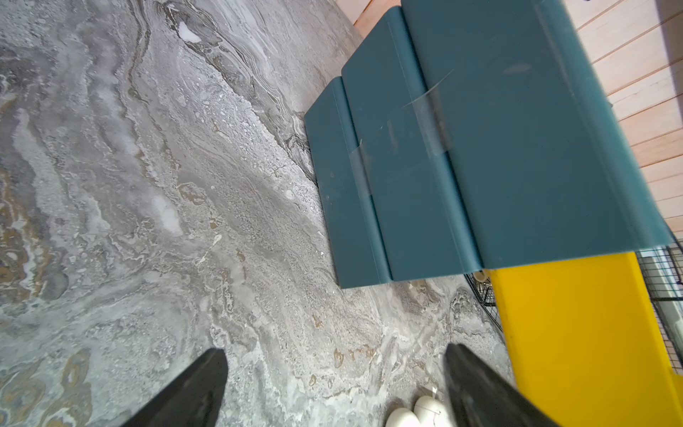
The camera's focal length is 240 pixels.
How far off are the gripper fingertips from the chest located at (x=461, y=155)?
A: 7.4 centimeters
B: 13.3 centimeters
B
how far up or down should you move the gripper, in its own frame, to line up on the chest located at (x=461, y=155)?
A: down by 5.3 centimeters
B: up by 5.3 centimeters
B
